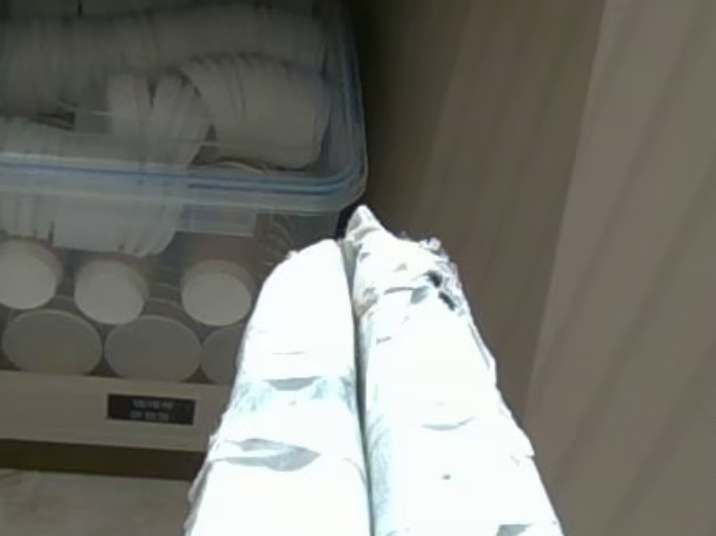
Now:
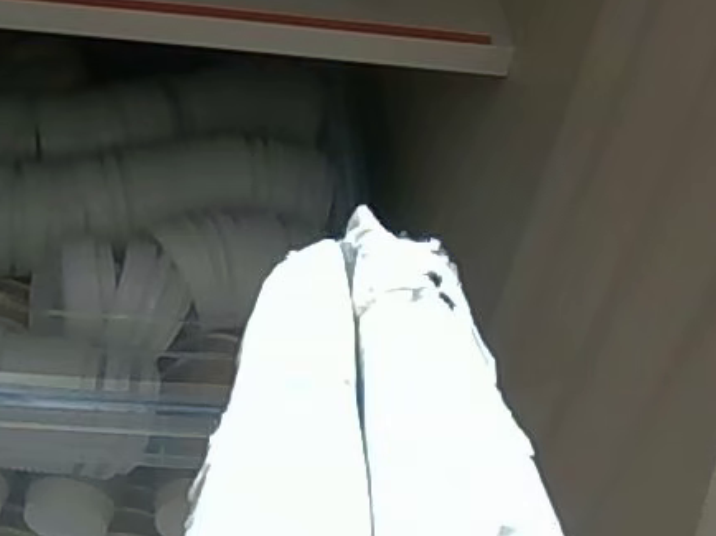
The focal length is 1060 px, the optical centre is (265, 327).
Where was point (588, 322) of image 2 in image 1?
[512, 47]
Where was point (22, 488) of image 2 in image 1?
[74, 270]
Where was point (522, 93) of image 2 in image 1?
out of view
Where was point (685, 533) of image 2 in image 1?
[570, 154]
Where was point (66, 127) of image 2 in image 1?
out of view
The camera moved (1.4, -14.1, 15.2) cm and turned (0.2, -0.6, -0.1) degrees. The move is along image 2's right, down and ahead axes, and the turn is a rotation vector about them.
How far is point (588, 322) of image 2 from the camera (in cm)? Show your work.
In image 1: (512, 47)
Lens distortion: small
With the camera's turn undone = (512, 47) rotated by (-0.2, 0.6, 0.1) degrees = (524, 51)
Parallax in y = 51 − 322 = -271 px
Pixels from centre = 51 − 327 = -276 px
Depth = (focal length × move down − pixels from centre × move ahead) / parallax = (1060 × (-14.1) − (-276) × 15.2) / (-271) = (-14946 − (-4195.2)) / (-271) = -10750.8 / (-271) = 39.7 cm
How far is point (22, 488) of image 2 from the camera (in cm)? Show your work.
In image 1: (74, 270)
Lens distortion: small
With the camera's turn undone = (74, 270) rotated by (-0.2, 0.6, 0.1) degrees = (86, 273)
Parallax in y = 273 − 488 = -215 px
Pixels from centre = 273 − 327 = -54 px
Depth = (focal length × move down − pixels from centre × move ahead) / parallax = (1060 × (-14.1) − (-54) × 15.2) / (-215) = (-14946 − (-820.8)) / (-215) = -14125.2 / (-215) = 65.7 cm
